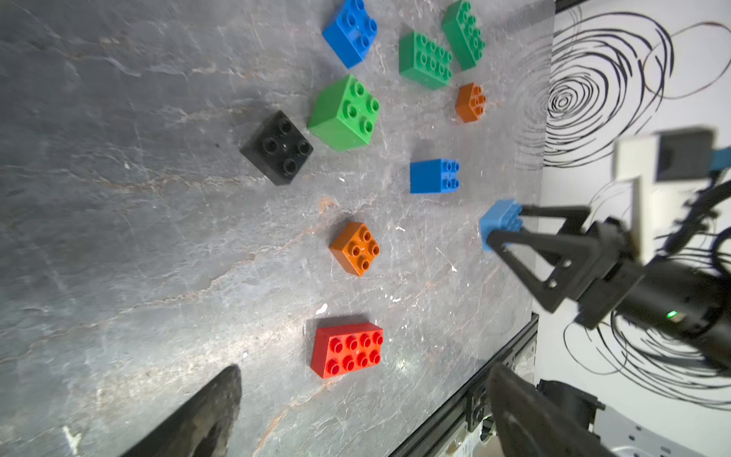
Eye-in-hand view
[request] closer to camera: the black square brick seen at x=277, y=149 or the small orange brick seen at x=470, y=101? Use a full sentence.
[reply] Of the two, the black square brick seen at x=277, y=149 and the small orange brick seen at x=470, y=101, the one nearest the camera is the black square brick.
